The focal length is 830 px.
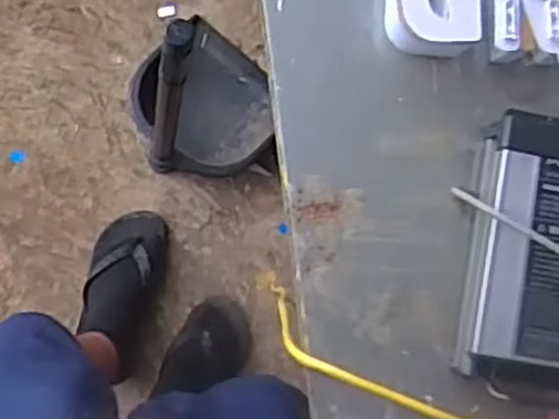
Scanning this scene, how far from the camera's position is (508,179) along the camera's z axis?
0.55 m

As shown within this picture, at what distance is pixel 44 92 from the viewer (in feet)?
4.49

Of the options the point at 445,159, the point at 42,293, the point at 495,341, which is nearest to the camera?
the point at 495,341

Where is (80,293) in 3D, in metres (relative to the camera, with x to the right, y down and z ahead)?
(-0.310, 0.129, 1.313)

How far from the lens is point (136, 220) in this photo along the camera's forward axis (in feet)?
4.26

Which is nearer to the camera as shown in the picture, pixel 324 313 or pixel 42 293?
pixel 324 313

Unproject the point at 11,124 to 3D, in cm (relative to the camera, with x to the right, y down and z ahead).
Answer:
(-43.5, -14.0, 135.6)

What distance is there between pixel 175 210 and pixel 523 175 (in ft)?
2.87

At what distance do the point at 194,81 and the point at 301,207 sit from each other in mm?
824

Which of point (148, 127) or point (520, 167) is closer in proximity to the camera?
point (520, 167)

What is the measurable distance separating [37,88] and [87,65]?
90mm

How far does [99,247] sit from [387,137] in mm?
814

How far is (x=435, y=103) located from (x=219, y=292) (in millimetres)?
779

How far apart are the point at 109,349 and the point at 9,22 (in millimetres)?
582

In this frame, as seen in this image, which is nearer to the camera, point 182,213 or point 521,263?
point 521,263

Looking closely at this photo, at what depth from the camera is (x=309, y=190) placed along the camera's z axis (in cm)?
59.4

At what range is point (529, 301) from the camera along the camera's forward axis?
552mm

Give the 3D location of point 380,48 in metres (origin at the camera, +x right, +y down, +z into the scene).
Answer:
(0.077, -0.124, 0.625)

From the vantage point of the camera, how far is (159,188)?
1.37 metres

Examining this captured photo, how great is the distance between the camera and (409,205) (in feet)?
1.98

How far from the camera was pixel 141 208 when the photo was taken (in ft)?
4.49

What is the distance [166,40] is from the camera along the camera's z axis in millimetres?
1395

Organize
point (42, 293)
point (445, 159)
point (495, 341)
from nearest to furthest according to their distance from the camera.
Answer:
point (495, 341), point (445, 159), point (42, 293)
